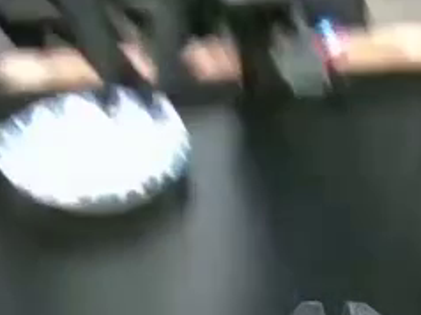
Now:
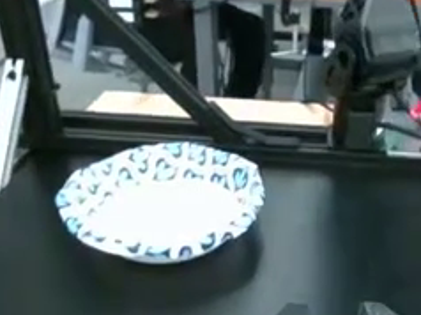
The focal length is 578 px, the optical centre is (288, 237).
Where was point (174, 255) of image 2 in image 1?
[123, 202]
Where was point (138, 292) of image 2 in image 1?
[90, 239]
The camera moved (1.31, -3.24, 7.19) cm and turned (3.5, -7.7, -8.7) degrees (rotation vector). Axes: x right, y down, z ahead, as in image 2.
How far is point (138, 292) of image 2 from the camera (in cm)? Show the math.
In image 1: (90, 239)
Lens distortion: small
Corrected for the turn = (90, 239) rotated by (-3.5, 7.7, 8.7) degrees = (172, 250)
Parallax in y = 250 - 292 = -42 px
Pixels from centre = 250 - 237 = 13 px
Depth = (focal length * move down - pixels from centre * move ahead) / parallax = (578 * (-3.24) - 13 * 7.19) / (-42) = (-1872.72 - 93.47) / (-42) = -1966.19 / (-42) = 46.8 cm
